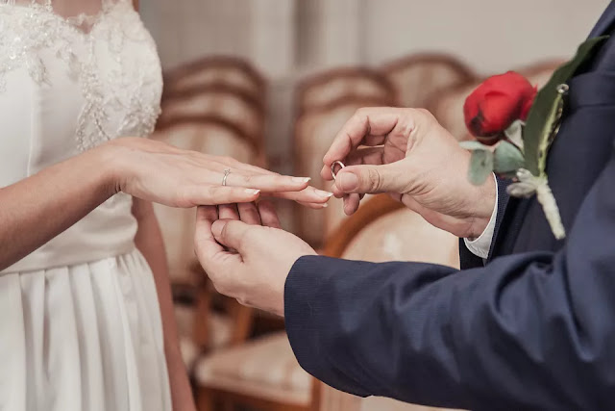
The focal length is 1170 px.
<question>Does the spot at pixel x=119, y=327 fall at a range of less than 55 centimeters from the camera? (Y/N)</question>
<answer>N</answer>
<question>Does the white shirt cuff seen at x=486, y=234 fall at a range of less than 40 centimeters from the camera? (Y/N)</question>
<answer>N</answer>
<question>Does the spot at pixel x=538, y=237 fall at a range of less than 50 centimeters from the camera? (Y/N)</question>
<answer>N</answer>
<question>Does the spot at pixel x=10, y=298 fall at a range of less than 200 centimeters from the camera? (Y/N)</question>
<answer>Y</answer>
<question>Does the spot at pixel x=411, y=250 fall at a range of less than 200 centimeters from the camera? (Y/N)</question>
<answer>Y</answer>
